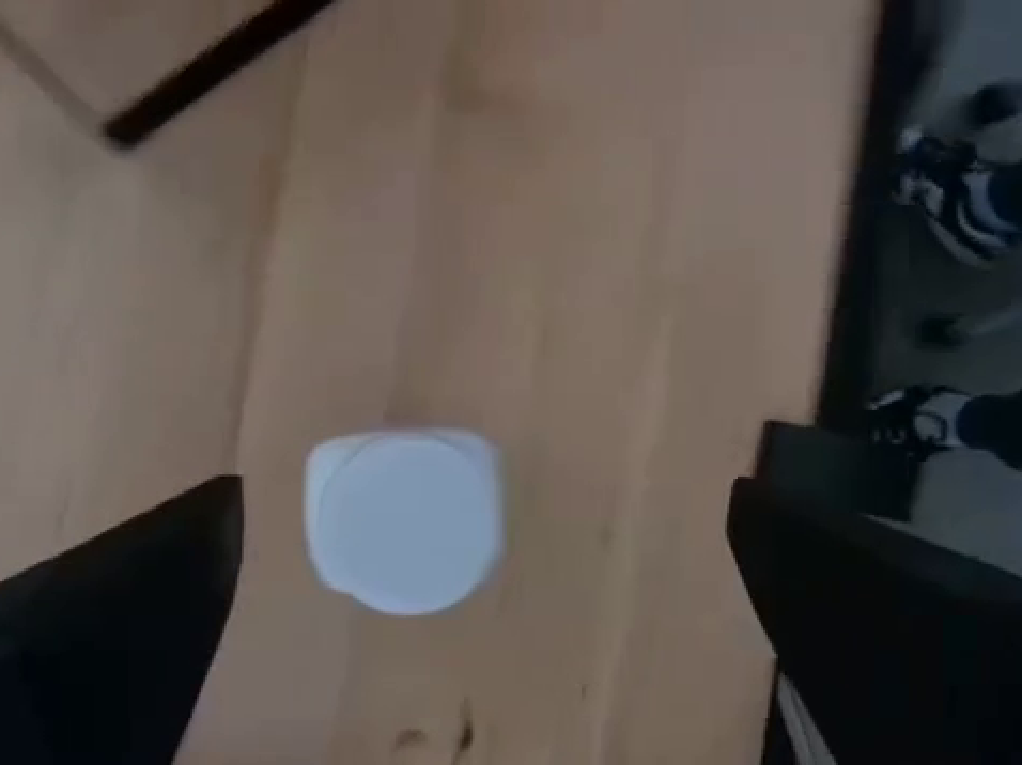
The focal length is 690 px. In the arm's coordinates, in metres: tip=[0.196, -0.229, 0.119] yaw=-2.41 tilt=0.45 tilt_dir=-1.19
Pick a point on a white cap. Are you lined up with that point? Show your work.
White cap: at (403, 488)
Spot straight below the gripper: (451, 492)
Error right in the picture ≈ -0.011 m
Error up in the picture ≈ 0.000 m
Picture right, in the arm's axes = (cos(yaw), sin(yaw)) = (cos(-2.41), sin(-2.41)) = (-0.744, -0.668)
Picture up, in the arm's axes = (-sin(yaw), cos(yaw)) = (0.668, -0.744)
Move = error right × picture right + error up × picture up = -0.011 × (-0.744, -0.668) + 0.000 × (0.668, -0.744) = (0.008, 0.007) m
Goal = tip + move = (0.196, -0.229) + (0.008, 0.007) = (0.204, -0.222) m
Distance to move = √(0.008² + 0.007²) = 0.011 m
Lined up (within 0.02 m)? 0.011 < 0.02, so yes
